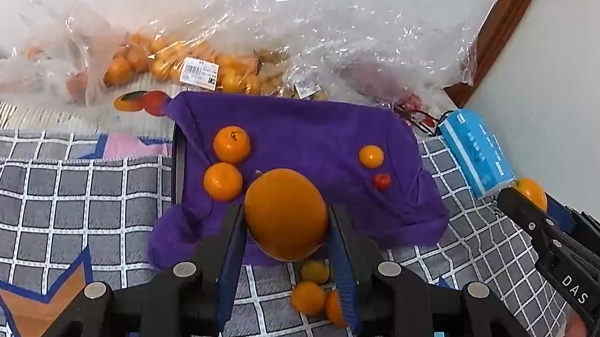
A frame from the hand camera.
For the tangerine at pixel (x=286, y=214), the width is 3 centimeters.
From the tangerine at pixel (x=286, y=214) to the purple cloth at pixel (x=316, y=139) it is 31 centimeters.
